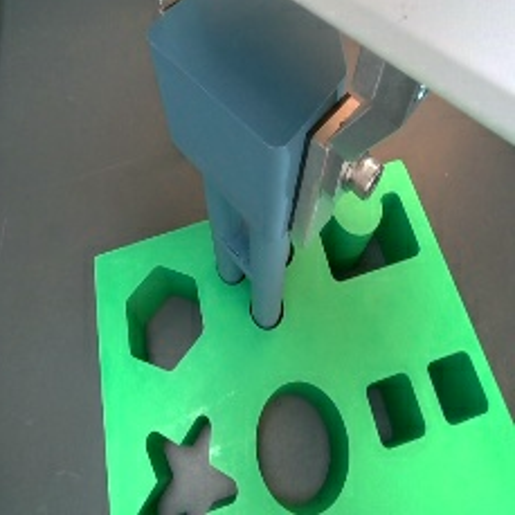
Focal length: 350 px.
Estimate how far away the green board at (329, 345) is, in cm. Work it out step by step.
True span ≈ 23.2 cm
Endpoints: (102, 361), (475, 336)
Span in pixels = √((475 - 102)² + (361 - 336)²) = 374 px
Distance from the camera = focal length × true span / span in pixels = 350 × 23.2 / 374 = 21.7 cm
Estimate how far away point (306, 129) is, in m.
0.113
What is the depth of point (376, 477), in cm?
19.3
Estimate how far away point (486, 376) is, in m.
0.205
